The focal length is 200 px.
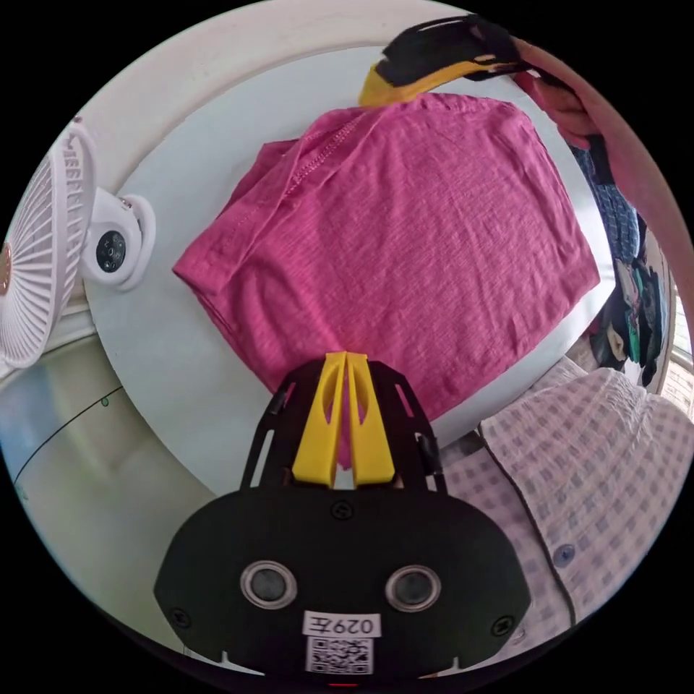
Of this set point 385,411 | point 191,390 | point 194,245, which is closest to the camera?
point 385,411

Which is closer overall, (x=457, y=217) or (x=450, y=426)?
(x=457, y=217)

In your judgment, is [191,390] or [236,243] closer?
[236,243]

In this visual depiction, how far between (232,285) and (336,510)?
0.717 ft

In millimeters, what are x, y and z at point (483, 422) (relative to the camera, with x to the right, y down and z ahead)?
(203, 103, 259)

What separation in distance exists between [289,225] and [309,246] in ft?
0.099

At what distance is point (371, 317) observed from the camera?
212 millimetres

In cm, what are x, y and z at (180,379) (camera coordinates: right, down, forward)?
(-24.4, 3.5, 23.1)

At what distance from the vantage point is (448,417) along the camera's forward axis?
264mm

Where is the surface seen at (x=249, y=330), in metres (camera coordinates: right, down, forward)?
(-0.107, -0.026, 0.202)

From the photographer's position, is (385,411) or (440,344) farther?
(440,344)

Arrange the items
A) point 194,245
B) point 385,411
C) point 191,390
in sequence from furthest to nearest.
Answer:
point 191,390
point 194,245
point 385,411

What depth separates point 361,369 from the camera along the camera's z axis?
0.356ft

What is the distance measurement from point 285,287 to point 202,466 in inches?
14.69

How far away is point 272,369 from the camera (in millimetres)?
215

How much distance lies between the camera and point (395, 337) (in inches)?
8.61

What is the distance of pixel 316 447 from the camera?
0.226 ft

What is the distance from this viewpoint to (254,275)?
18.5cm

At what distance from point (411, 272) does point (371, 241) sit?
2.06 inches

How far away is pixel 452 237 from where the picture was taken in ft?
0.619

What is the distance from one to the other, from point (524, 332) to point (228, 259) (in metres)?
0.376

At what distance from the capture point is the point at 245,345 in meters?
0.210

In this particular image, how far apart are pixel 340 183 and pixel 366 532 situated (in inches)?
9.90
